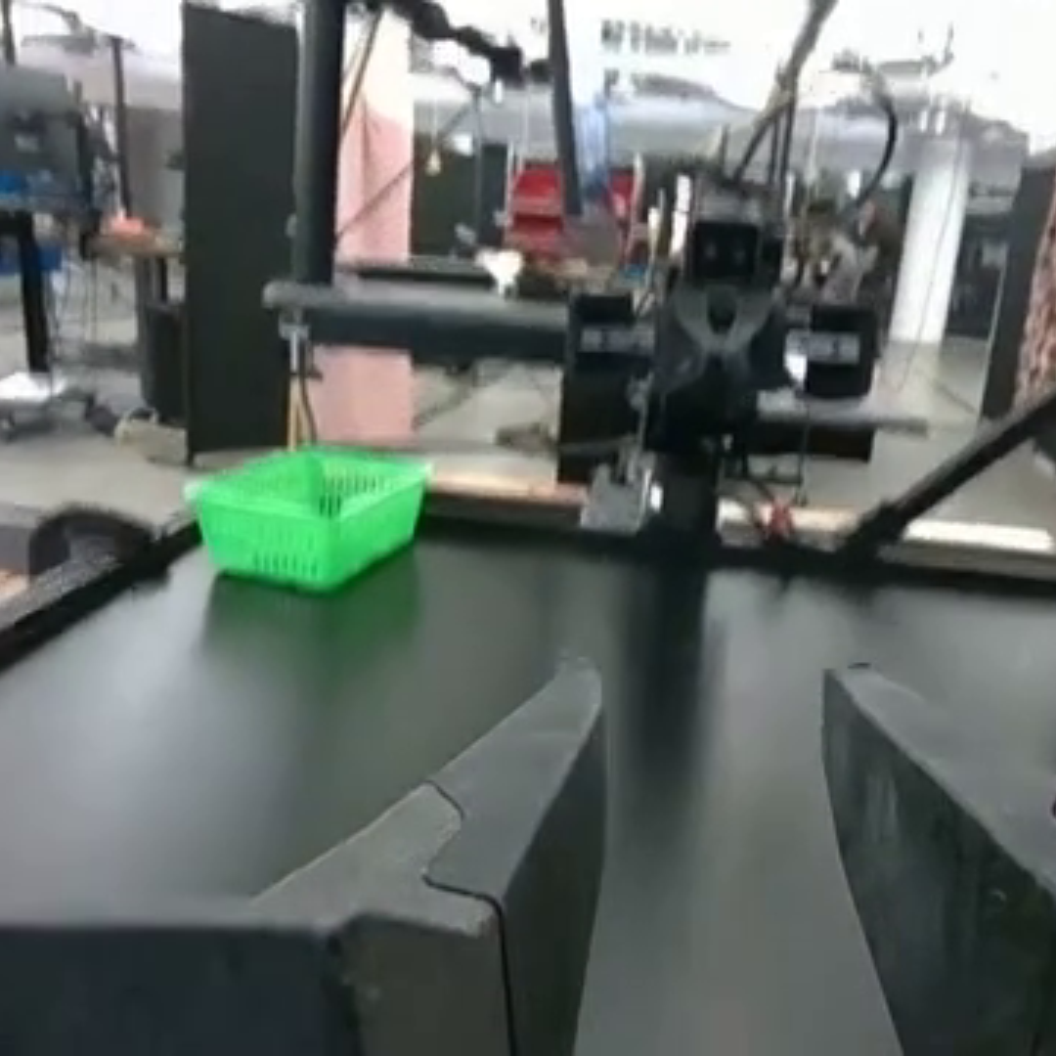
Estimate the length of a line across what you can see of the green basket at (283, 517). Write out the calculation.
Physical size ~ 15.6 cm
Opposite edges: (190, 499), (411, 533)
Size in the image = sqrt((411 - 190)**2 + (533 - 499)**2) = 224 px
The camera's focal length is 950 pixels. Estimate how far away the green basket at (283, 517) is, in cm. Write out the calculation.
Distance = focal length * physical size / size in the image = 950 * 15.6 / 224 = 66.2 cm
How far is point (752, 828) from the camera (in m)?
0.42
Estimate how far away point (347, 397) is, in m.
3.39
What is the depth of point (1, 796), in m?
0.40
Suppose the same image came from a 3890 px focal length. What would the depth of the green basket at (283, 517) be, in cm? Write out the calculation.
Distance = focal length * physical size / size in the image = 3890 * 15.6 / 224 = 270.9 cm
